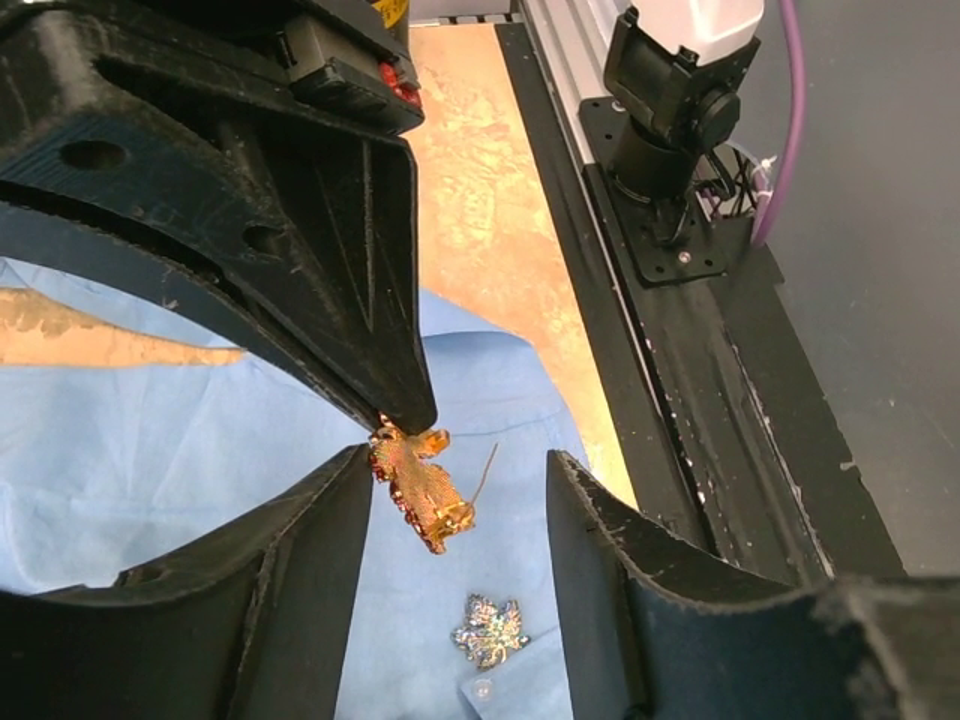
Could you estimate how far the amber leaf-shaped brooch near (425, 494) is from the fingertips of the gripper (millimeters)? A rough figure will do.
14 mm
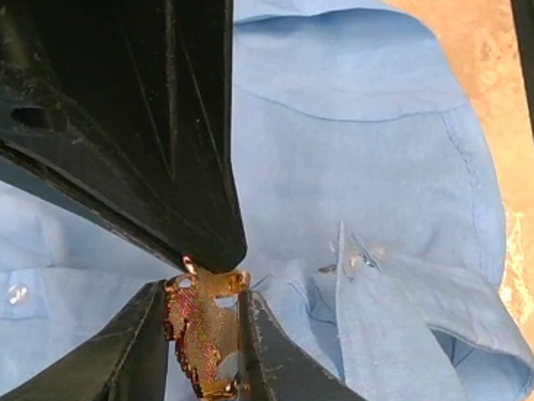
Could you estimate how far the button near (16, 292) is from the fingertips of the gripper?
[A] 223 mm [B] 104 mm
[A] 223 mm
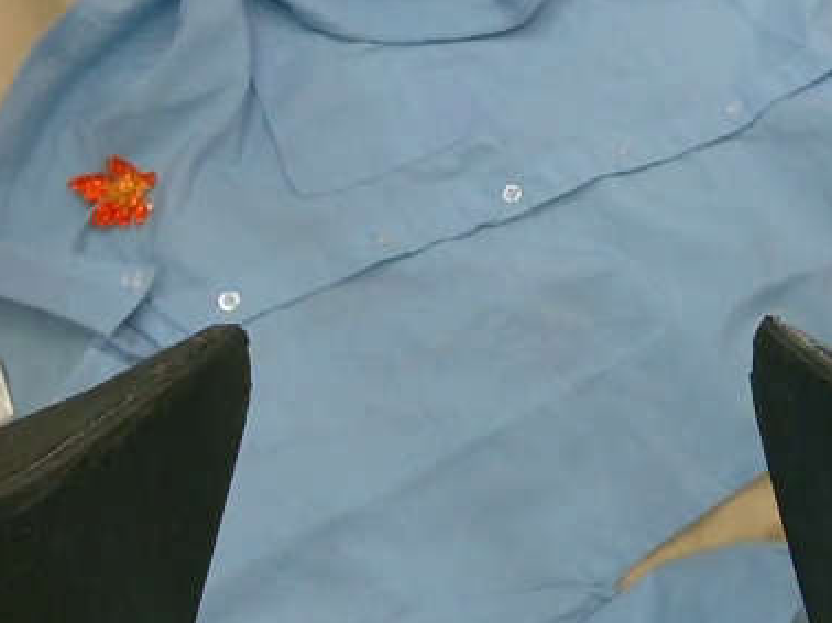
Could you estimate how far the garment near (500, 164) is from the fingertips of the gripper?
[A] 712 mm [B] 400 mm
[B] 400 mm
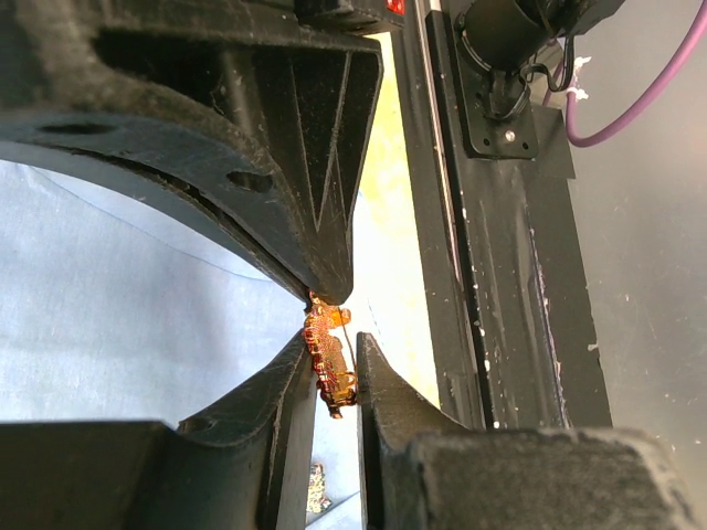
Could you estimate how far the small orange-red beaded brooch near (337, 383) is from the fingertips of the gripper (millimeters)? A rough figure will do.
24 mm
